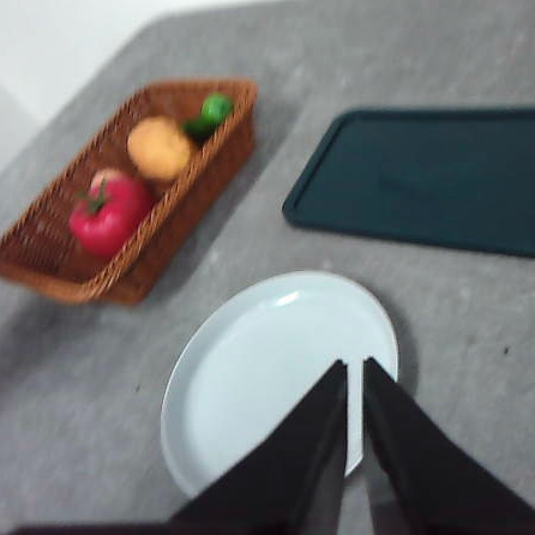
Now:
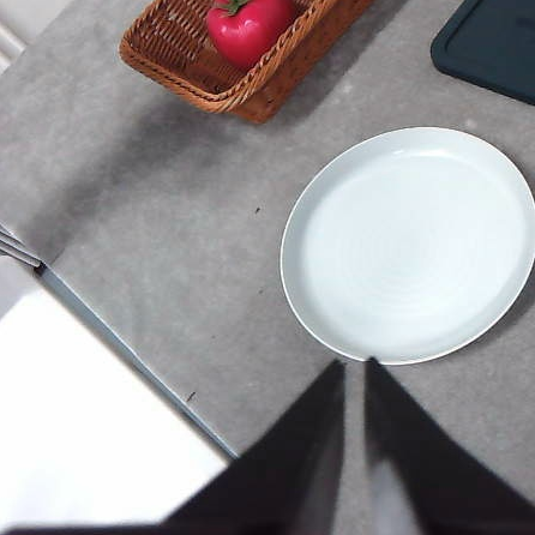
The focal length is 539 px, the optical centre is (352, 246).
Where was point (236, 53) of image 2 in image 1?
[100, 246]
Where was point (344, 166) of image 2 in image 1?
[218, 326]
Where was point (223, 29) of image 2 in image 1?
[85, 228]
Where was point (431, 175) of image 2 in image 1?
[299, 317]
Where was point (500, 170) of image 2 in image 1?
[357, 298]
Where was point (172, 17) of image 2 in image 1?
[40, 228]
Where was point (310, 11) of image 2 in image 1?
[165, 198]
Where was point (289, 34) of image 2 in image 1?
[148, 220]
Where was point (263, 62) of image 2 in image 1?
[125, 249]
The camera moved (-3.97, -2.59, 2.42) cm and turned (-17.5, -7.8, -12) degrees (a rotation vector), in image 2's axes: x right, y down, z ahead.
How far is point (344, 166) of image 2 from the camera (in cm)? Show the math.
In image 1: (218, 326)
Lens distortion: small
Without the rotation = (218, 326) rotated by (17.5, 7.8, 12) degrees = (297, 139)
Shift in x = 297 - 344 = -47 px
Pixels from centre = 297 - 352 = -55 px
Depth = (focal length * move right - pixels from centre * move ahead) / shift = (539 * (-3.97) - (-55) * 2.42) / (-47) = (-2139.83 - (-133.1)) / (-47) = -2006.73 / (-47) = 42.7 cm
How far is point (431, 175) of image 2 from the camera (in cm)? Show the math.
In image 1: (299, 317)
Lens distortion: small
Without the rotation = (299, 317) rotated by (17.5, 7.8, 12) degrees = (376, 147)
Shift in x = 376 - 431 = -55 px
Pixels from centre = 376 - 352 = 24 px
Depth = (focal length * move right - pixels from centre * move ahead) / shift = (539 * (-3.97) - 24 * 2.42) / (-55) = (-2139.83 - 58.08) / (-55) = -2197.91 / (-55) = 40.0 cm
